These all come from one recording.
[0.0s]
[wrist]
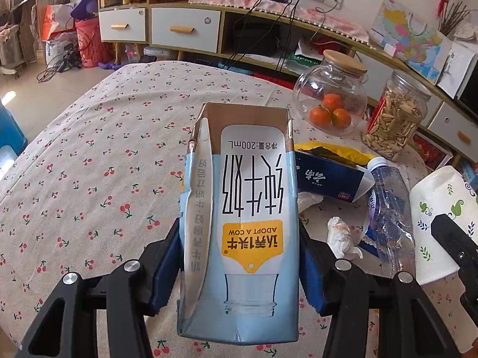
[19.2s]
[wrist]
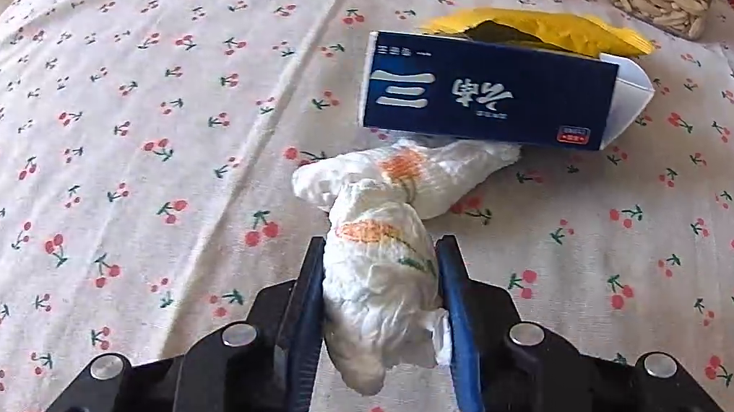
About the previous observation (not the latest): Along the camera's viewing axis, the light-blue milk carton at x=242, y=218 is 9.8cm out.
